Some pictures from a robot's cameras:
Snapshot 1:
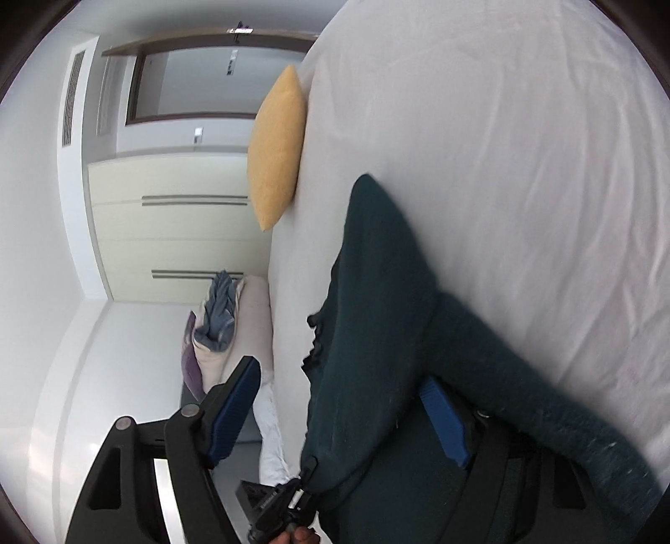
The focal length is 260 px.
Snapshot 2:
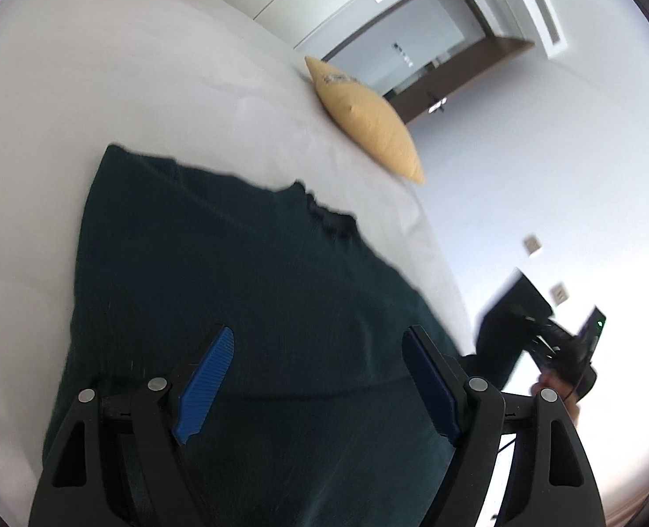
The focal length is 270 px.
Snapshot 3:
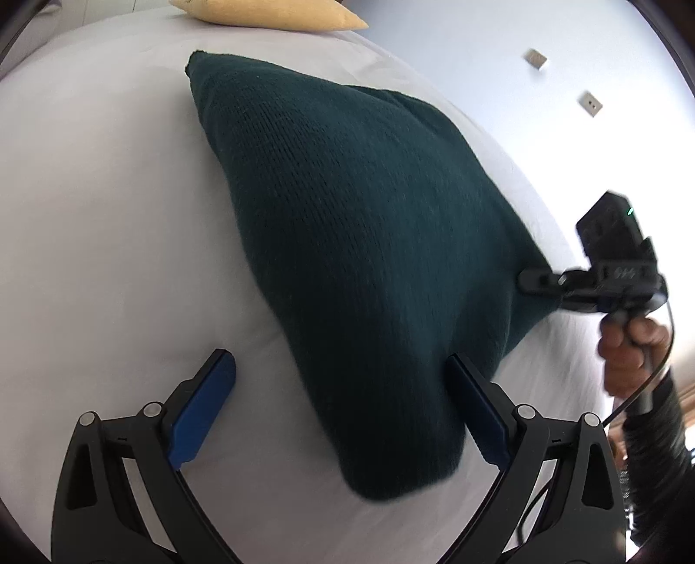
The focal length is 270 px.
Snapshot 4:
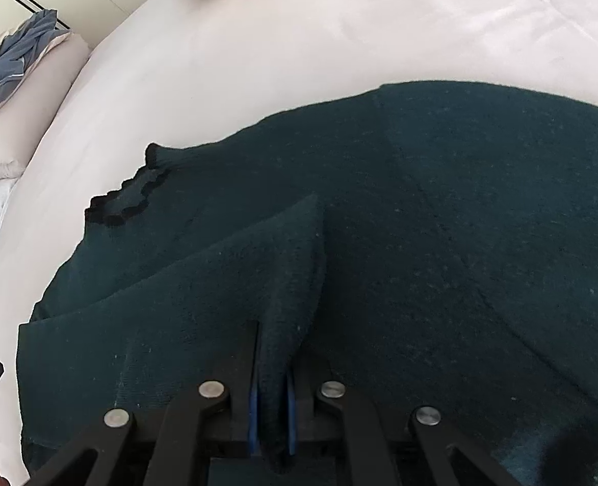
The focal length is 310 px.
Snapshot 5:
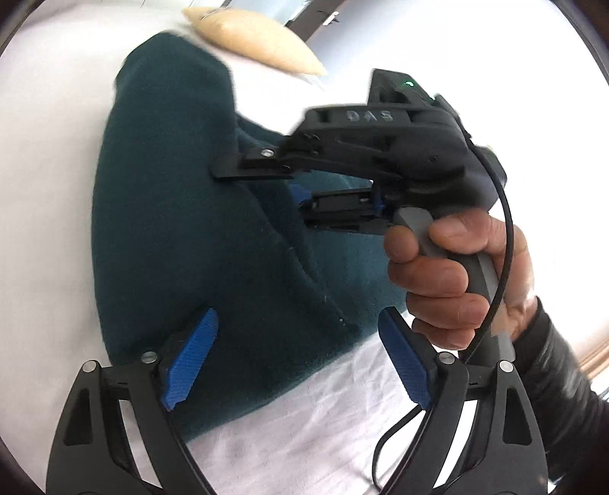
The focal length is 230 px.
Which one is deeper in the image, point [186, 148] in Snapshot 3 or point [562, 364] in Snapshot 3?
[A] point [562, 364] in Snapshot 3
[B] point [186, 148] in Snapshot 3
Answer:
A
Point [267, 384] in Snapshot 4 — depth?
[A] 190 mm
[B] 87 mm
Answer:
B
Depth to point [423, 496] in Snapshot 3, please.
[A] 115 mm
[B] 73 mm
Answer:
A
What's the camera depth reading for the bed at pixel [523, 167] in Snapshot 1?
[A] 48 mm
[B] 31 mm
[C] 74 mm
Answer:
C
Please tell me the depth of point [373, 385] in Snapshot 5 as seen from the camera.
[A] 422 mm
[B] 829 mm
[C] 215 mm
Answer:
C
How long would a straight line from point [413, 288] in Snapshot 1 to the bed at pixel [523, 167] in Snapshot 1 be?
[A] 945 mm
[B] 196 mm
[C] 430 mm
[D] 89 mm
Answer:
D
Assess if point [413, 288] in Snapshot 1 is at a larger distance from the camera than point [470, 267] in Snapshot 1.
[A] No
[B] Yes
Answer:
B
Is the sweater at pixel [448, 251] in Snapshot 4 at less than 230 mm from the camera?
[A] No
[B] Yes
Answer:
B
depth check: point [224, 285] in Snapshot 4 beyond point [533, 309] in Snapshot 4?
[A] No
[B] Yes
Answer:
B
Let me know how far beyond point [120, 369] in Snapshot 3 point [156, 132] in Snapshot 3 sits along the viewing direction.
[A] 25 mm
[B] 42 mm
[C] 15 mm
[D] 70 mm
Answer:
D
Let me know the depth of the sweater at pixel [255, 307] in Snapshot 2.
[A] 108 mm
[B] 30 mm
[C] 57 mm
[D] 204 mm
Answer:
D
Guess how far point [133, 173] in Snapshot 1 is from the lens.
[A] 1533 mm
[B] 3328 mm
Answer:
A
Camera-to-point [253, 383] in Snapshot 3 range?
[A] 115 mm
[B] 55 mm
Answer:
A
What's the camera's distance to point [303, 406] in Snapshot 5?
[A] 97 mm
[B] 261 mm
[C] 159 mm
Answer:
C
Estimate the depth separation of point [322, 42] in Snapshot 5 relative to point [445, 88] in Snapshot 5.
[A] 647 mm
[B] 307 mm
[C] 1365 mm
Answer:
A
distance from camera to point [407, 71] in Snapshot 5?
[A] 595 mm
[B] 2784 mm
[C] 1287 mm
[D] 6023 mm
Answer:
C
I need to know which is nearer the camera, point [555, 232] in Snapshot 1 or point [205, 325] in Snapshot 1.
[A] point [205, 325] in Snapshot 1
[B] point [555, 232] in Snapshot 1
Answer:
B
